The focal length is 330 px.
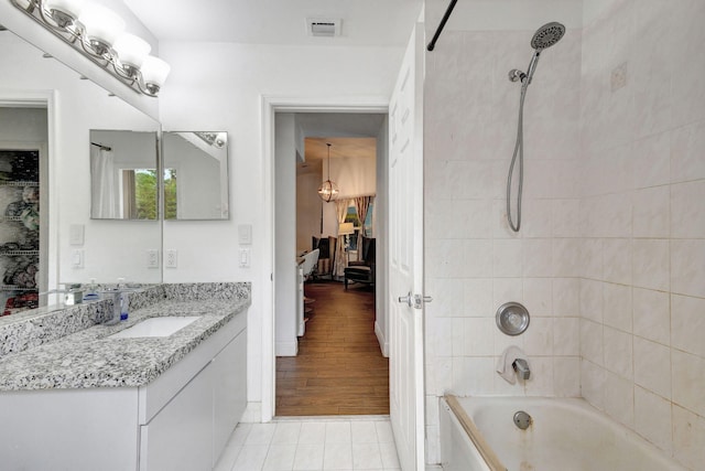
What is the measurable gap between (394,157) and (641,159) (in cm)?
110

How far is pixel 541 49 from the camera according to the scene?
1.46m

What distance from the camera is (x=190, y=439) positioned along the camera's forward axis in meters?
1.29

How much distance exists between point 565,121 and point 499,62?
475 mm

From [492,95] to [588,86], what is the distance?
18.7 inches

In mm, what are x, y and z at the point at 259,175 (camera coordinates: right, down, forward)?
(-600, -383, 2104)

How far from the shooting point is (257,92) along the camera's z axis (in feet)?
6.90

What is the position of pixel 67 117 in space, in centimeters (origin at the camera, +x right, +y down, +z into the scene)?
(-119, -49, 137)

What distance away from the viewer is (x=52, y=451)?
0.97 m

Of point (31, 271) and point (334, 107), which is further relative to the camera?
point (334, 107)

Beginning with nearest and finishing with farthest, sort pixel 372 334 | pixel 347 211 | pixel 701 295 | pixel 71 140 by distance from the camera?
pixel 701 295
pixel 71 140
pixel 372 334
pixel 347 211

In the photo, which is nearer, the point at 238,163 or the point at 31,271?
the point at 31,271

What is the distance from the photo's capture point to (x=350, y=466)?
5.63 ft

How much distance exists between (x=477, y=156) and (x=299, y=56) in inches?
51.2

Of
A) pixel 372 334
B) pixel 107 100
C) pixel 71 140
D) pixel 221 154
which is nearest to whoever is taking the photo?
pixel 71 140

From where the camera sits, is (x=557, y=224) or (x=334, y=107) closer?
(x=557, y=224)

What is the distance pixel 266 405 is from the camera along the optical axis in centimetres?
210

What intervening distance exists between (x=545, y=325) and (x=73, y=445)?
2029 millimetres

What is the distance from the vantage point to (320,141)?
18.9 feet

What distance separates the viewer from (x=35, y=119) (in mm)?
1200

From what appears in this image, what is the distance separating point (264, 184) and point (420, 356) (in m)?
1.41

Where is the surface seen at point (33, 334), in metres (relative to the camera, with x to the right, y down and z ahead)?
(-1.16, 0.36, 1.19)

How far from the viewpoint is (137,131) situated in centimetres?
185
